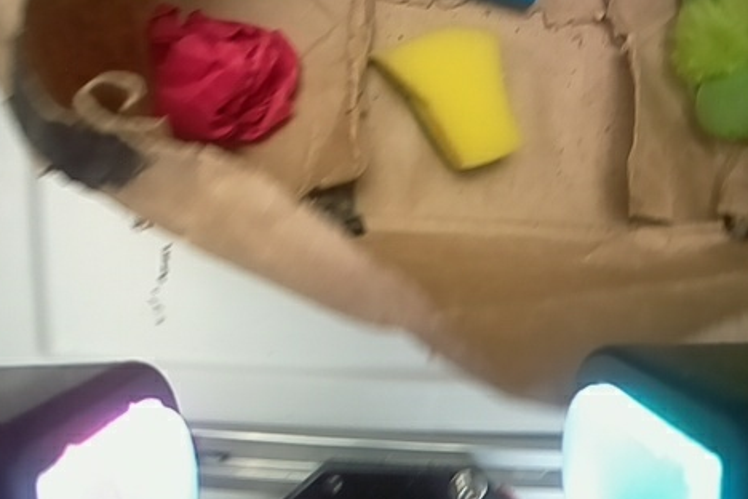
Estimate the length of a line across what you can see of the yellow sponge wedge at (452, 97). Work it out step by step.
Real size ≈ 5.5 cm
Edges: (429, 34), (478, 165)
Apparent size = √((478 − 429)² + (165 − 34)²) = 140 px
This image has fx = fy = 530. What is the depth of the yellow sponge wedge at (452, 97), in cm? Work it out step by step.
Distance from the camera = focal length × real size ÷ apparent size = 530 × 5.5 ÷ 140 = 20.8 cm
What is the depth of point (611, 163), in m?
0.231
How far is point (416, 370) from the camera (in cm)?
23.2
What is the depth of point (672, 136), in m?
0.222
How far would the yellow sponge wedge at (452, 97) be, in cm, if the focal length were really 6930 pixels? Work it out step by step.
Distance from the camera = focal length × real size ÷ apparent size = 6930 × 5.5 ÷ 140 = 272.2 cm
